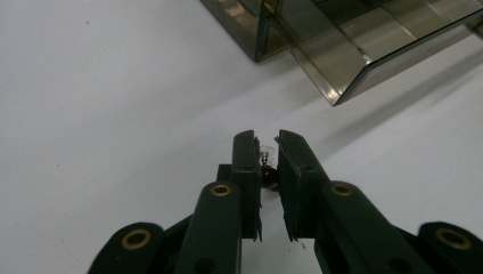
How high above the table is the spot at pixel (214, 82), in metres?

0.000 metres

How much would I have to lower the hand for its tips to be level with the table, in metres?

0.030 metres

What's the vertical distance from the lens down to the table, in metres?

0.133 metres

